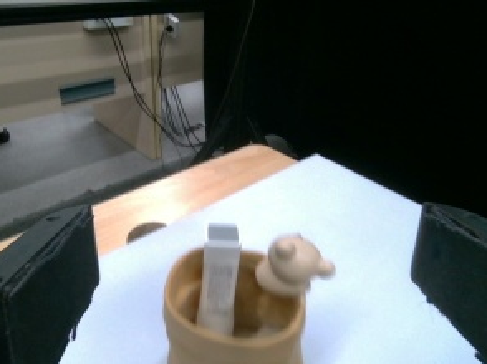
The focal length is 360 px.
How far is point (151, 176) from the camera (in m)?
1.581
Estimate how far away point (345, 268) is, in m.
0.315
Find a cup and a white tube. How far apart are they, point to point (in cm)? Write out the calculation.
Cup: at (234, 348), depth ≈ 16.9 cm
White tube: at (219, 280), depth ≈ 18.5 cm
Offset in the image plane ≈ 2.9 cm
Depth offset = 18.5 - 16.9 = 1.6 cm
Straight-line distance = √(offset in the image plane² + depth offset²) = √(2.9² + 1.6²) = 3.3 cm
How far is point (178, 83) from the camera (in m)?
1.559
